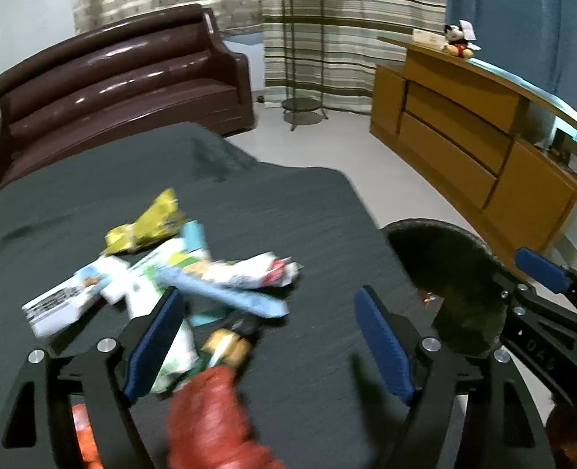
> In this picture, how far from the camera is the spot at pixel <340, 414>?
5.0 inches.
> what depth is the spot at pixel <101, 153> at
15.3 inches.
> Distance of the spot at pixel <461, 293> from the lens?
14.0 inches.
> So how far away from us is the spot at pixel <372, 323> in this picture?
3.8 inches.
